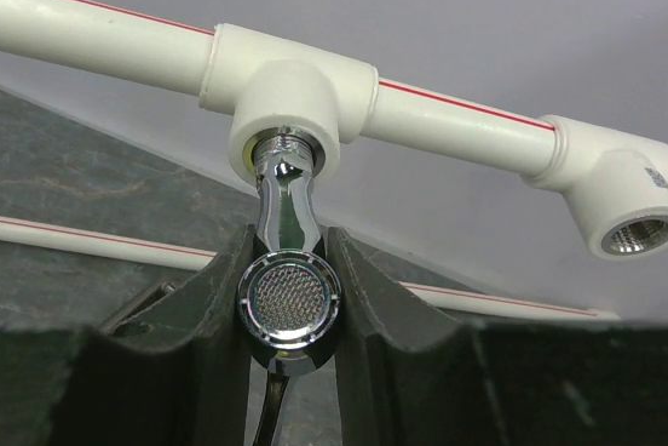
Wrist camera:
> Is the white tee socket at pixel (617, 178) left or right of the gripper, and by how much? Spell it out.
One hundred thirty-three millimetres right.
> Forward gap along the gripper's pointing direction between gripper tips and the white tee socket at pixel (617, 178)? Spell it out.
Forty millimetres.
